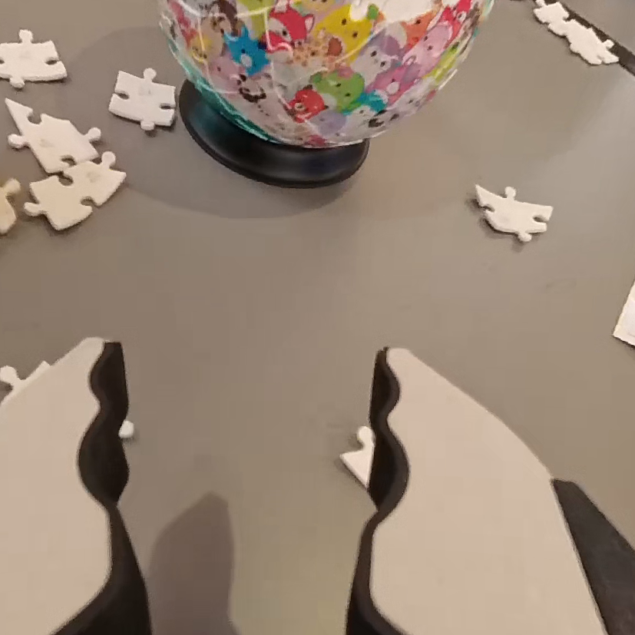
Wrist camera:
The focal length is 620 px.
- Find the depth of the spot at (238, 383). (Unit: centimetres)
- About 21.4 centimetres
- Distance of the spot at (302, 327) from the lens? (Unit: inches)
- About 9.4 inches
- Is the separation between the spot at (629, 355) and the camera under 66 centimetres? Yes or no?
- Yes
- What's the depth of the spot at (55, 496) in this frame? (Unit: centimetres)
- About 7.9 centimetres
